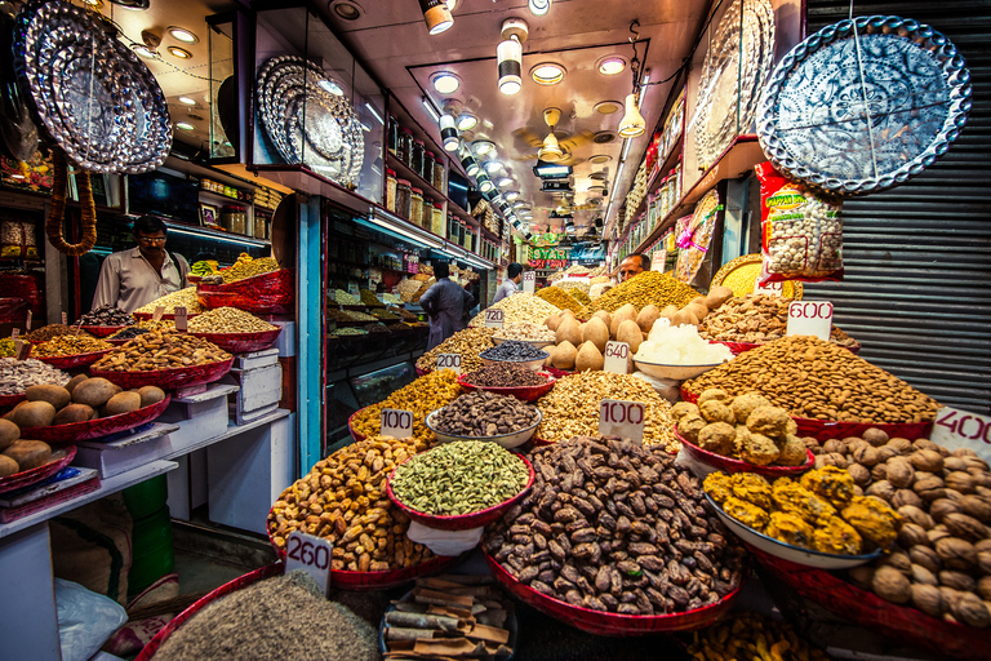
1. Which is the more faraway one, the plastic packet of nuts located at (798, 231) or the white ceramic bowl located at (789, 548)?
The more distant is the plastic packet of nuts.
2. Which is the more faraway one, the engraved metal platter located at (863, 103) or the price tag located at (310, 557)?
The more distant is the engraved metal platter.
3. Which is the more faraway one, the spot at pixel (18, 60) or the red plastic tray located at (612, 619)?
The more distant is the spot at pixel (18, 60).
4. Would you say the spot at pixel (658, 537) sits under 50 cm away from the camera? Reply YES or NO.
NO
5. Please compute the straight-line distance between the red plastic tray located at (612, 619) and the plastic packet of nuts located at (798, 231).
98.4 cm or so.
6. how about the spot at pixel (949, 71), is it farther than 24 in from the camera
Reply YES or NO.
YES
